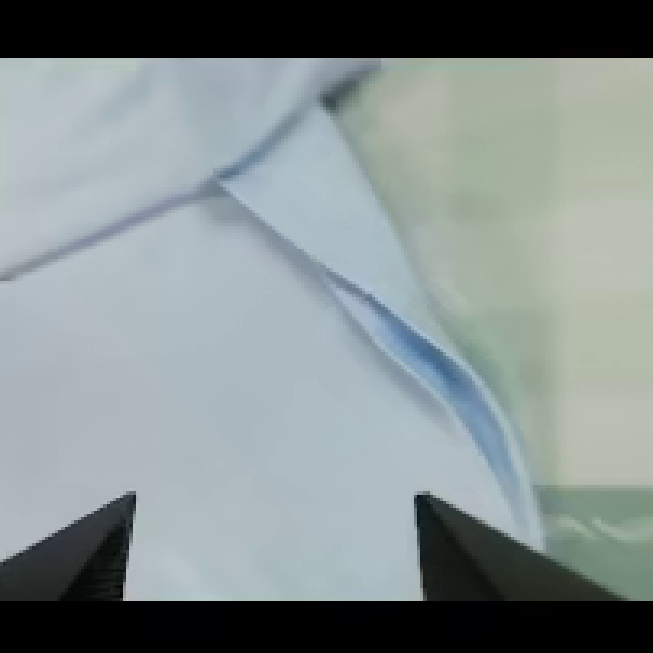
Question: For this image, determine the depth of point [489, 172]. Report lengths in millimeters. Leave out the unit.
Answer: 295

Question: Estimate the camera's range to point [612, 244]. Report lengths in millimeters. Leave out the unit.
Answer: 278

Question: How far off is point [328, 205] from whoever took this picture, in millimeters? Leave out the unit.
Answer: 331

